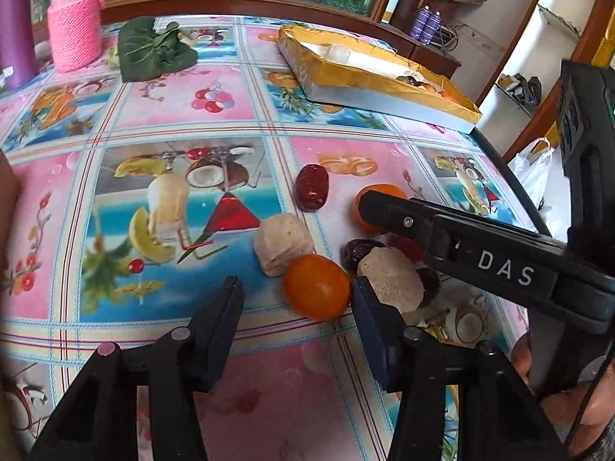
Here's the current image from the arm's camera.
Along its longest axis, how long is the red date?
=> 31mm
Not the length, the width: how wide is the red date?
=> 22mm
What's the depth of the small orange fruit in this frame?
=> 107mm
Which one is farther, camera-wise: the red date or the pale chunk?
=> the red date
